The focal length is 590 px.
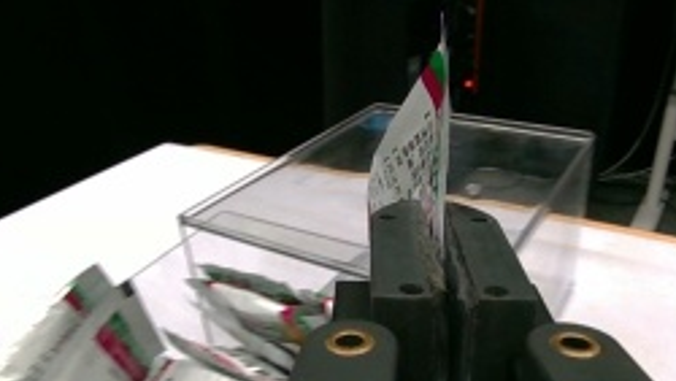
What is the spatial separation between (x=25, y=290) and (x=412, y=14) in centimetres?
138.6

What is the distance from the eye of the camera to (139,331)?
0.243m

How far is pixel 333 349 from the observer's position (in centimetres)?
6.9

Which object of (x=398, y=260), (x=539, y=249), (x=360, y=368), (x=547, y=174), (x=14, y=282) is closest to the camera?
(x=360, y=368)

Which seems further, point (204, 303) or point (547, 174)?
point (547, 174)

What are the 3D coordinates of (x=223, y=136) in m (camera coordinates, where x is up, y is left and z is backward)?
(0.138, 0.295, -1.569)

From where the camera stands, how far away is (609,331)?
1.149 feet

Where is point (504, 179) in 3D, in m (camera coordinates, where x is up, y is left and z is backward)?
(0.007, -0.112, -0.388)

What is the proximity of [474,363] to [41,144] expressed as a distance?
1.275m

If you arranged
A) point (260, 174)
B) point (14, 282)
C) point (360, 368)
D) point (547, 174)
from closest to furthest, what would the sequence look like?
point (360, 368)
point (260, 174)
point (547, 174)
point (14, 282)

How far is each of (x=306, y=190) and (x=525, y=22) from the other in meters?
1.599

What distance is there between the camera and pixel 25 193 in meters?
1.188

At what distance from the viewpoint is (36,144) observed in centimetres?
118.9

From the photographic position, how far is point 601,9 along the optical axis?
1.540m

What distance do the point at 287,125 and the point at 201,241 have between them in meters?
1.450

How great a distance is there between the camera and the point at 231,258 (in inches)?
10.96

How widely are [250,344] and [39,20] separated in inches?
43.27

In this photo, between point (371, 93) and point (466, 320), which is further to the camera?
point (371, 93)

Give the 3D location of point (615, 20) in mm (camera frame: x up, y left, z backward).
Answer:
(445, -726, -1517)

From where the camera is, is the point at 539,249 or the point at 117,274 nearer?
the point at 539,249

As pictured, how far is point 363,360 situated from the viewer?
0.067 m

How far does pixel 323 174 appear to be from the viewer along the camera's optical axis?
0.381m

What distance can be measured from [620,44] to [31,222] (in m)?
1.485
